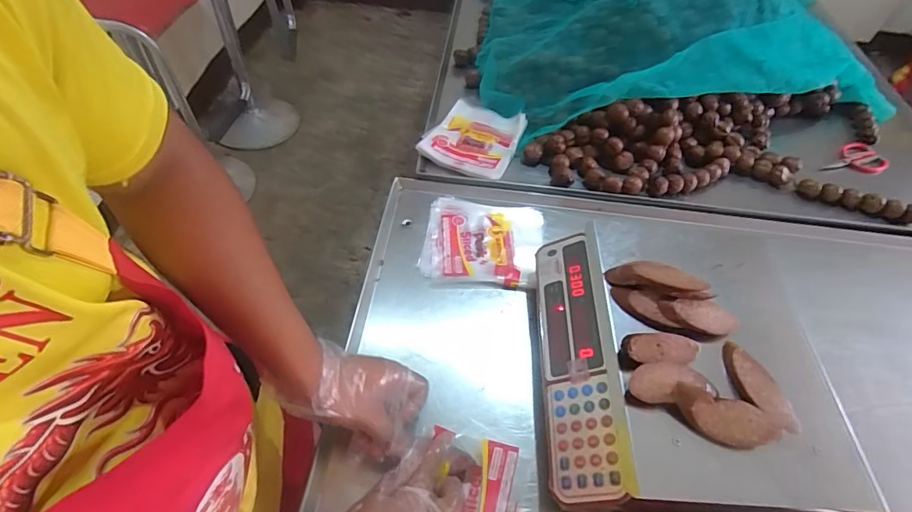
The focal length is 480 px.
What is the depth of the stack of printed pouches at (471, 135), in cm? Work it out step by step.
Opposite edges: (424, 134), (514, 155)
Real size across the line of sight ≈ 17.5 cm
Apparent size = √((514 - 424)² + (155 - 134)²) = 92 px
Depth = focal length · real size / apparent size = 480 · 17.5 / 92 = 91.3 cm
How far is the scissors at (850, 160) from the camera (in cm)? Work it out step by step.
Opposite edges: (825, 165), (886, 169)
Real size across the line of sight ≈ 12.4 cm
Apparent size = √((886 - 825)² + (169 - 165)²) = 61 px
Depth = focal length · real size / apparent size = 480 · 12.4 / 61 = 97.6 cm
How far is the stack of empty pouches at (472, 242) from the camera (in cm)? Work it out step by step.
Opposite edges: (426, 229), (542, 245)
Real size across the line of sight ≈ 18.8 cm
Apparent size = √((542 - 426)² + (245 - 229)²) = 117 px
Depth = focal length · real size / apparent size = 480 · 18.8 / 117 = 77.1 cm
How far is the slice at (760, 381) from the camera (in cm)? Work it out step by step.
Opposite edges: (724, 344), (793, 432)
Real size across the line of sight ≈ 12.4 cm
Apparent size = √((793 - 724)² + (432 - 344)²) = 112 px
Depth = focal length · real size / apparent size = 480 · 12.4 / 112 = 53.1 cm
